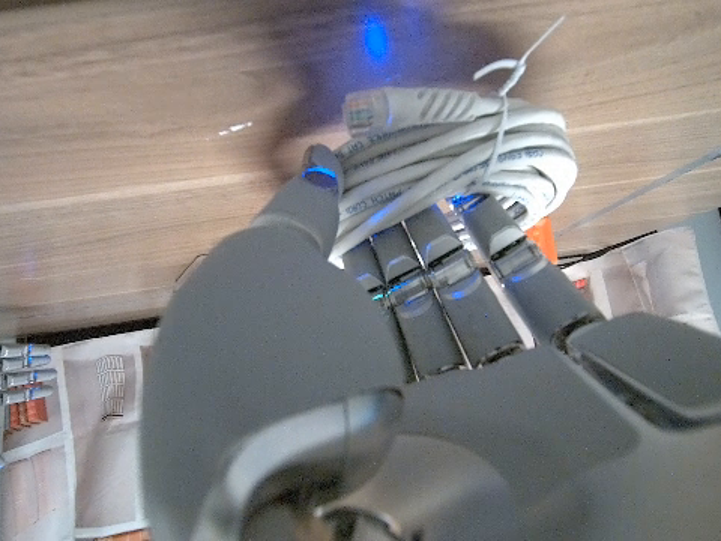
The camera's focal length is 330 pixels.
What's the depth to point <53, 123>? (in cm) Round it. Estimated at 15 cm.
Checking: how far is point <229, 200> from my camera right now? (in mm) 245 mm.
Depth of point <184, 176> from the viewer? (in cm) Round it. About 21 cm.
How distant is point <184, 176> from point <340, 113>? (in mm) I'd say 106 mm.
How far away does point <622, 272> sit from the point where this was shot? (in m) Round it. Its depth is about 0.72 m.
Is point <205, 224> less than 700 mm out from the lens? yes
